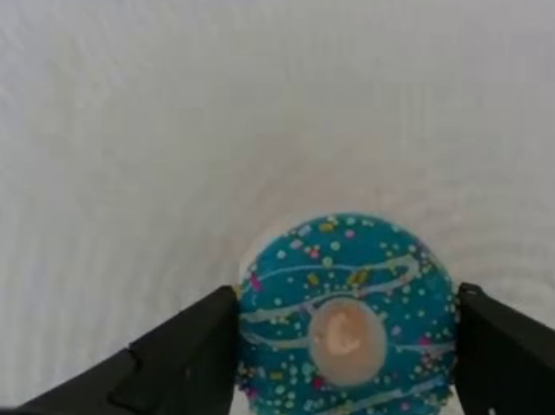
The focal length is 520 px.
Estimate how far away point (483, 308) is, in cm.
9.3
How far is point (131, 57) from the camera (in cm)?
11.3
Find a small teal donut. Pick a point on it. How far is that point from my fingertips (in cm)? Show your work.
Where the fingertips would meet: at (334, 314), depth ~ 11.0 cm
Small teal donut: at (348, 295), depth ~ 9.1 cm
Ahead = object depth - fingertip depth = 9.1 - 11.0 = -1.9 cm
Right of the fingertips ~ 0.1 cm
Down from the fingertips ~ -0.7 cm
Straight-line distance = sqrt(ahead**2 + right**2 + down**2) = sqrt((-1.9)**2 + 0.1**2 + (-0.7)**2) = 2.0 cm
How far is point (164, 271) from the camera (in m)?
0.117
